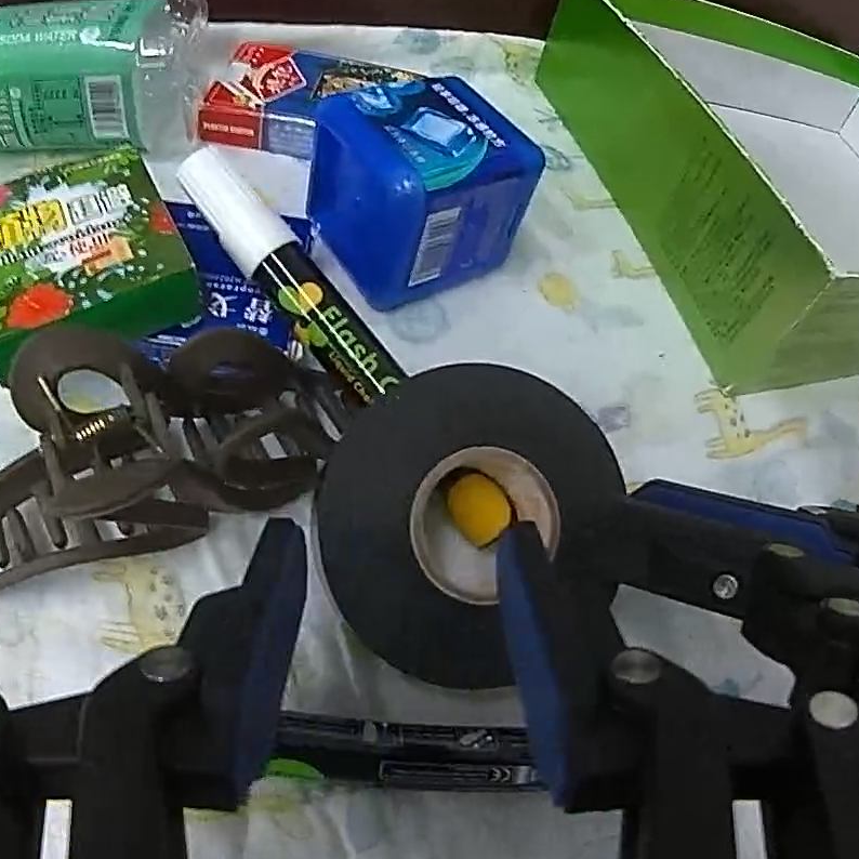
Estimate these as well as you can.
Prompt: The green box at [74, 242] is fixed in place; which horizontal direction should the blue box at [422, 180] be shifted to reach it? Format: JSON
Response: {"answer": "left"}

Prompt: To end up at the black tape roll, should the green box at [74, 242] be nudged left or right? Format: JSON
Response: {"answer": "right"}

Prompt: vertically in the picture, does the green box at [74, 242] go down or up to reach the black tape roll? Format: JSON
Response: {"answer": "down"}

